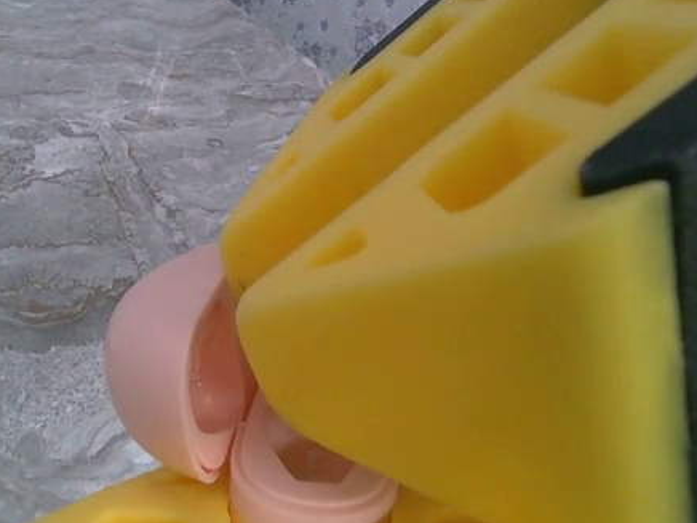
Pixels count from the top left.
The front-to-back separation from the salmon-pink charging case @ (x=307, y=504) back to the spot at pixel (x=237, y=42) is 56 cm.
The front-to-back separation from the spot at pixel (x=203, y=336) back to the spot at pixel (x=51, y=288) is 24 cm.
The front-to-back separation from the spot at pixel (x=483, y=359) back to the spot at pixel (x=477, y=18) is 3 cm.
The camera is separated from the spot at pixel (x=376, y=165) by 8 cm.
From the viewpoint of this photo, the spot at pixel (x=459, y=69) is 8 cm away.
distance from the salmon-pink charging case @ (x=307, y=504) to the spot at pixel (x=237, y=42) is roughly 62 cm
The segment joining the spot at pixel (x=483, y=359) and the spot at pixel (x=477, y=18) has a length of 5 cm.
